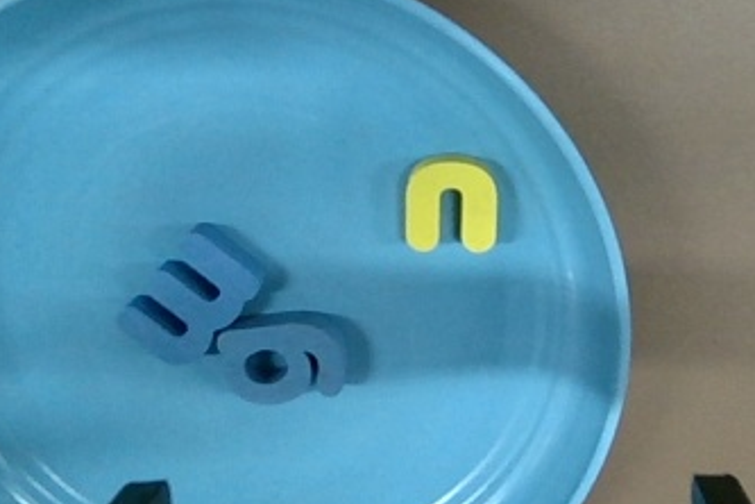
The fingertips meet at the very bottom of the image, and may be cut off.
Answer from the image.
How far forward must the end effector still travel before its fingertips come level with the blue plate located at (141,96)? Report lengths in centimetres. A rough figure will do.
6 centimetres

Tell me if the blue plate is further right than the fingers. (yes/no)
no

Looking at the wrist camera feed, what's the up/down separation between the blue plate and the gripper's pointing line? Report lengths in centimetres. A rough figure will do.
7 centimetres up

